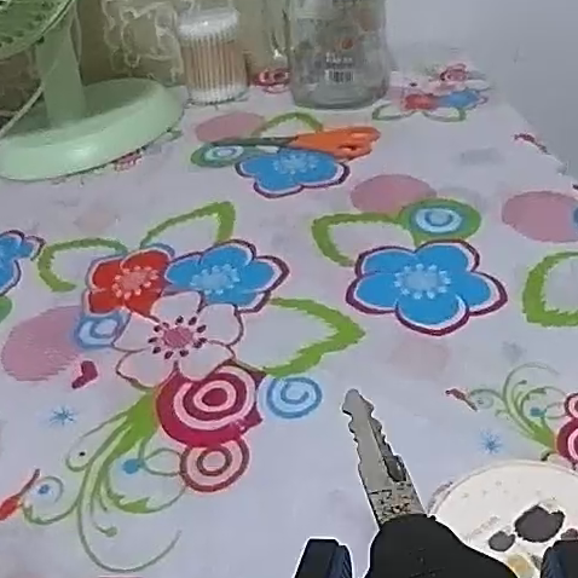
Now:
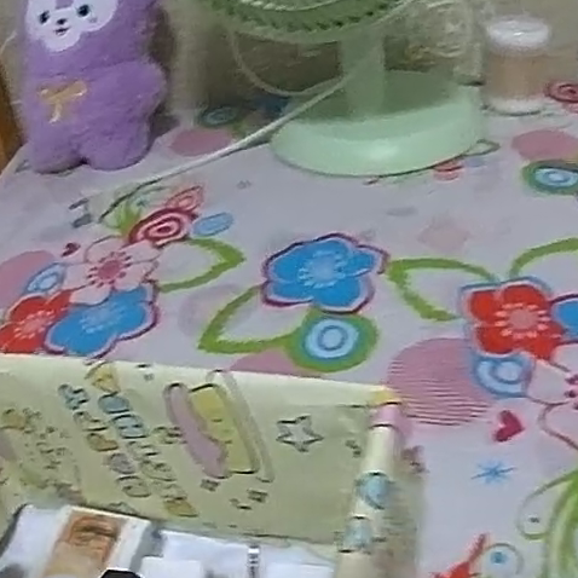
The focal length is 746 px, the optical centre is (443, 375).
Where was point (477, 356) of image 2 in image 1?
[83, 317]
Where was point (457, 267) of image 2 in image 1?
[97, 244]
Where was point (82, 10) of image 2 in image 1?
out of view
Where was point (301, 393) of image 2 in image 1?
out of view
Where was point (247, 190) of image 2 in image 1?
out of view
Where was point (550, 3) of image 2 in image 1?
out of view
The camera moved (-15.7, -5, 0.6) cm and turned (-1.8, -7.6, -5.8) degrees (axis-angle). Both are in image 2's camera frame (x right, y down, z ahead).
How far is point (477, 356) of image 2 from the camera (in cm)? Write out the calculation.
Match in image 1: (83, 317)
Lens distortion: too large to triangulate
Estimated depth: about 38.6 cm
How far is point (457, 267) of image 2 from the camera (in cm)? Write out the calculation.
Match in image 1: (97, 244)
Lens distortion: too large to triangulate
Estimated depth: about 44.4 cm
